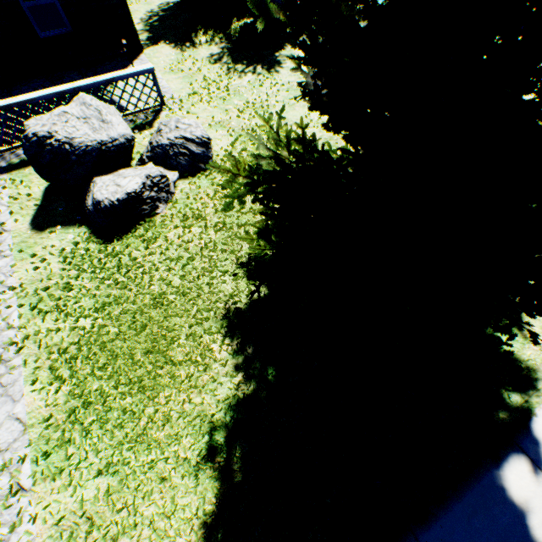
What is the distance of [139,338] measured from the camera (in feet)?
14.6

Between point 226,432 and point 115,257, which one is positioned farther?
point 115,257

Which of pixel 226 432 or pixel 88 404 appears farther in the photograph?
pixel 88 404

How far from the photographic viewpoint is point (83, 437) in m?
3.70

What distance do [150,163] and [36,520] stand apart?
6.15m

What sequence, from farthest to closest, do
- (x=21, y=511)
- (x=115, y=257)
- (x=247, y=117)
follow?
(x=247, y=117) → (x=115, y=257) → (x=21, y=511)

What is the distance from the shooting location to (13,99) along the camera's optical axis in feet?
21.8

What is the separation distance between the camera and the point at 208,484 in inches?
133

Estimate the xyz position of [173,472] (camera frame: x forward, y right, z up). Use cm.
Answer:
(351, -127, -261)

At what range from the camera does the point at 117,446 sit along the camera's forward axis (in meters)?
3.67

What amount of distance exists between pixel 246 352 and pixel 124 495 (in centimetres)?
227

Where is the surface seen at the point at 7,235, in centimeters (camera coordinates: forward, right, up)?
(573, -558, 74)

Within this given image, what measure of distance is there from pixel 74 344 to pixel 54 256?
6.95 ft

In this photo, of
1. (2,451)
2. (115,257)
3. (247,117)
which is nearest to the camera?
(2,451)

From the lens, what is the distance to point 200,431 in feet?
12.2

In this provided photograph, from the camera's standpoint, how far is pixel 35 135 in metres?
5.34

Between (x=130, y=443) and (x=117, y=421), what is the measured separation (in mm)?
382

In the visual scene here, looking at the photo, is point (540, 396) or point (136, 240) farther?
point (136, 240)

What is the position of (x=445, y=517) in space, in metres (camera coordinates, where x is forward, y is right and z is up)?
(3.15, 2.03, -2.86)

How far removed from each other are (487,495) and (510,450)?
65 centimetres

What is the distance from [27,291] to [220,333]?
3.71 metres

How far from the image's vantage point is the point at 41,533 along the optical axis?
3229 mm

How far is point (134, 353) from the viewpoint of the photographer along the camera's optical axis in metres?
4.24
